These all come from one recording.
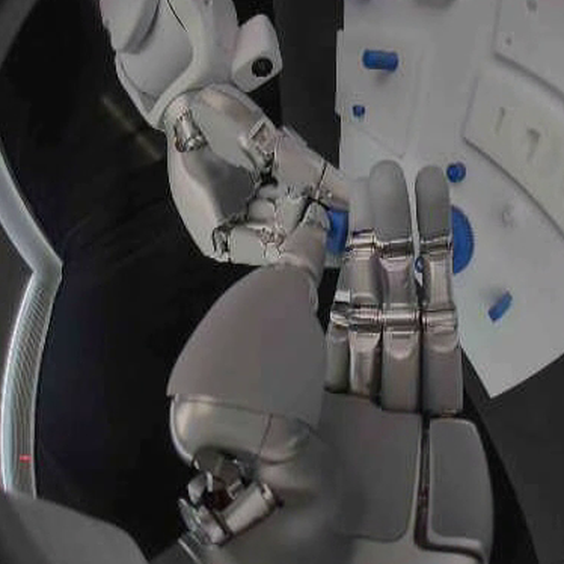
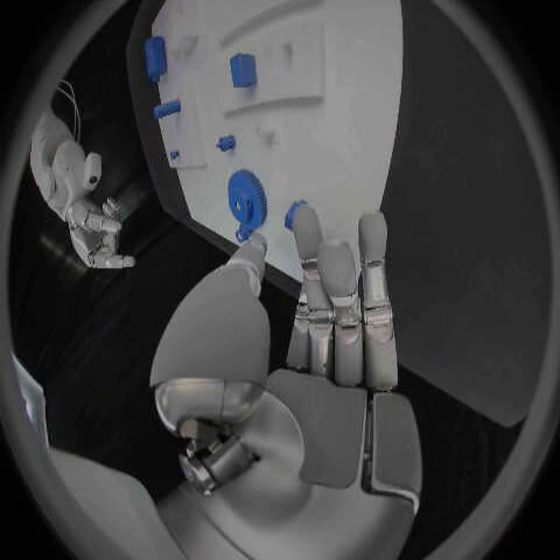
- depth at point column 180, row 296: 0.67 metres.
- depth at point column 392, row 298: 0.16 metres.
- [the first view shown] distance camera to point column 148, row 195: 1.21 metres.
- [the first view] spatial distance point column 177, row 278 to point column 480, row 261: 0.94 metres.
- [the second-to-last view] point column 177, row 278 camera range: 0.83 metres.
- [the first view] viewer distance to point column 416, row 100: 0.14 metres.
